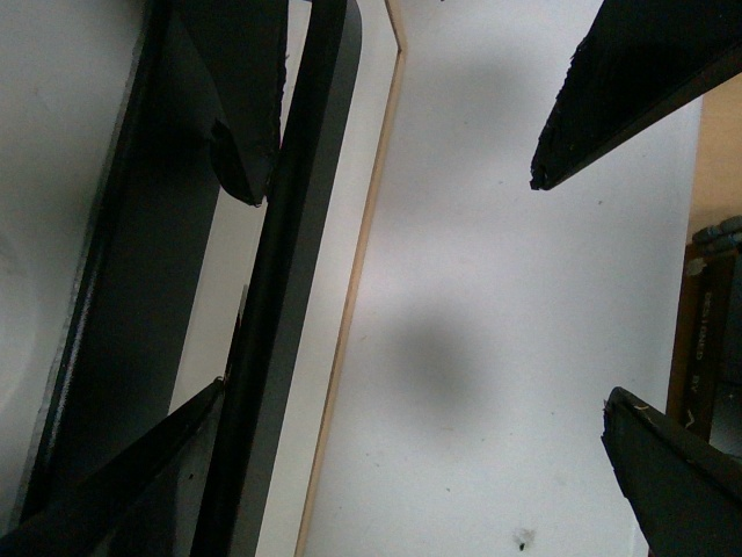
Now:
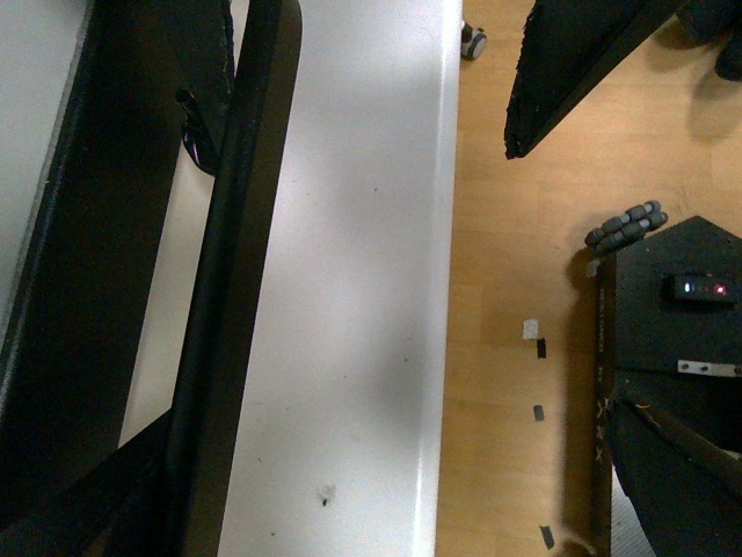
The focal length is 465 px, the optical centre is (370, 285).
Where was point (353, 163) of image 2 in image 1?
hidden
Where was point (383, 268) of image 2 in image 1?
[602, 295]
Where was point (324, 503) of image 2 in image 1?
[521, 547]
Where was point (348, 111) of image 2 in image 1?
hidden
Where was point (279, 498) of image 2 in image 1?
[470, 535]
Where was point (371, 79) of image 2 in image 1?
hidden
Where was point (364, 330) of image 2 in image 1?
[577, 363]
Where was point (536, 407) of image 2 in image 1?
hidden
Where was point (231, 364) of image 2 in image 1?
on the gripper
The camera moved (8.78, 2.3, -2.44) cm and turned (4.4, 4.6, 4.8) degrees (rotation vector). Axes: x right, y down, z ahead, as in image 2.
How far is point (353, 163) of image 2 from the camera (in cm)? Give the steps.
Match in image 1: hidden, so can't triangulate
Depth by eye ≈ 27.1 cm
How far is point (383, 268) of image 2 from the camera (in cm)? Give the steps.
Match in image 1: (602, 295)
Lens distortion: small
Without the rotation = (602, 295) rotated by (-4.4, -4.6, -4.8) degrees = (559, 313)
Parallax in x = 559 - 383 = 176 px
Pixels from centre = 559 - 370 = 189 px
Depth = (focal length × move right - pixels from centre × move ahead) / parallax = (465 × 8.78 - 189 × (-2.44)) / 176 = (4082.7 - (-461.16)) / 176 = 4543.86 / 176 = 25.8 cm
